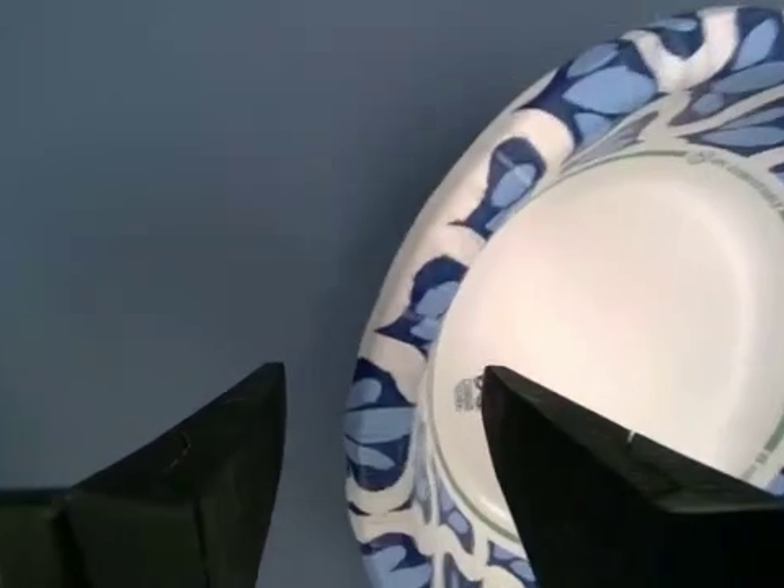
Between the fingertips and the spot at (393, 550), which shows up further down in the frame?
In the frame, the spot at (393, 550) appears further down.
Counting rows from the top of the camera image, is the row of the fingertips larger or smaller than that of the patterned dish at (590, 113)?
The row number is larger for the fingertips.
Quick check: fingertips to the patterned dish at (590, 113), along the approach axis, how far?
About 0.5 centimetres.
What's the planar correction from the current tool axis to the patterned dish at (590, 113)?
Move the gripper 3.5 centimetres to the right and 5.3 centimetres up.
